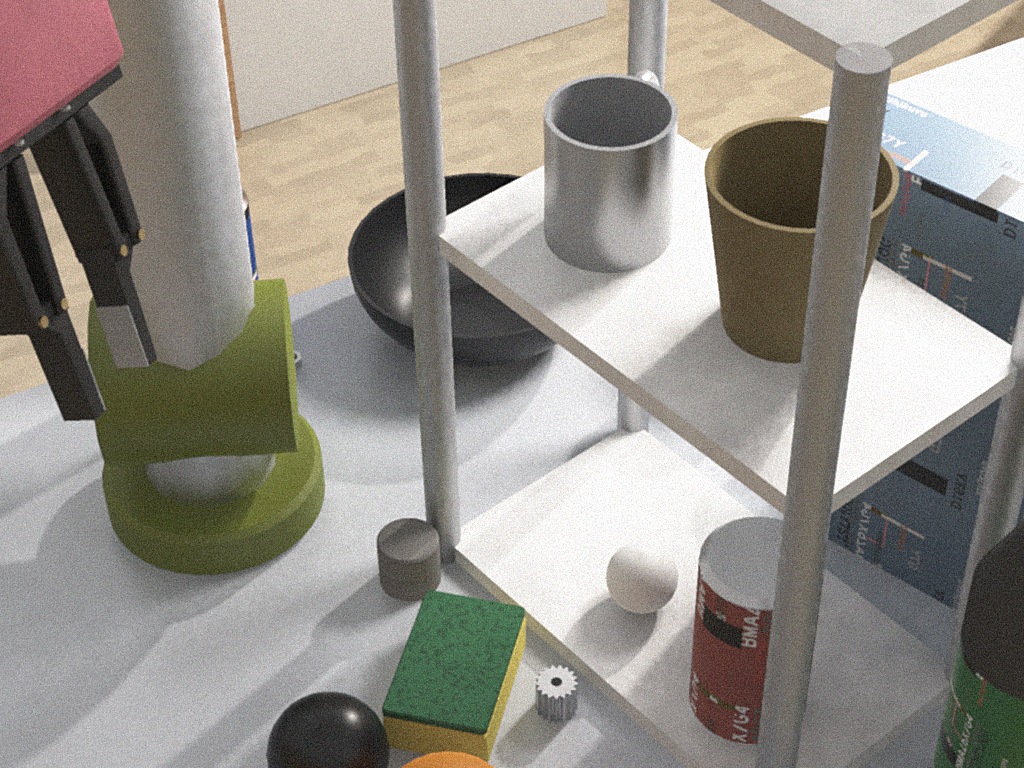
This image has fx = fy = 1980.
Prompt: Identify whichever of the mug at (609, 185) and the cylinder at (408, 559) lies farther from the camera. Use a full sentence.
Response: Comparing the mug at (609, 185) with the cylinder at (408, 559), the object at greater depth is the cylinder.

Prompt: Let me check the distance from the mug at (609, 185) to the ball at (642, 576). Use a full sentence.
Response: The 3D distance between the mug at (609, 185) and the ball at (642, 576) comes to 0.264 m.

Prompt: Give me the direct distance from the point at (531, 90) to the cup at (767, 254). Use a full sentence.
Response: In the real scene, the point at (531, 90) and the cup at (767, 254) are separated by 2.179 m, point to point.

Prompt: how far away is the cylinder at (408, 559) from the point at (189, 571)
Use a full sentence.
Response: The real-world distance between the point at (189, 571) and the cylinder at (408, 559) is approximately 0.141 m.

